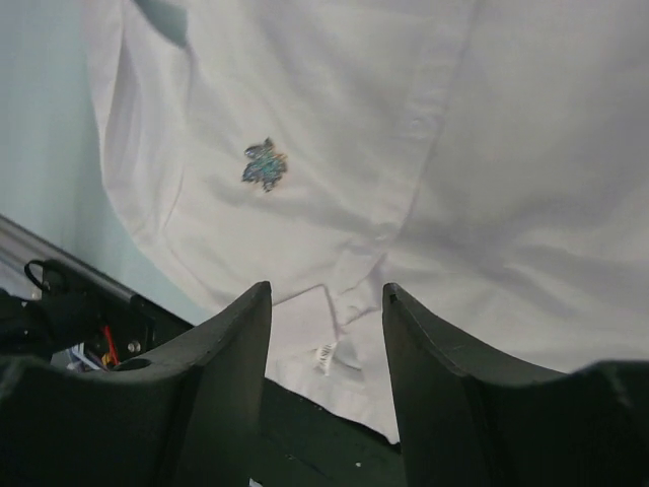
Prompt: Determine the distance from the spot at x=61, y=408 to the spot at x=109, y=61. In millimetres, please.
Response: Approximately 413 millimetres.

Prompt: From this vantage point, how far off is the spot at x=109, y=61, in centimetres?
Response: About 36.2 centimetres.

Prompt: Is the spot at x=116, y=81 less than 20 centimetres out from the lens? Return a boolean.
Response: False

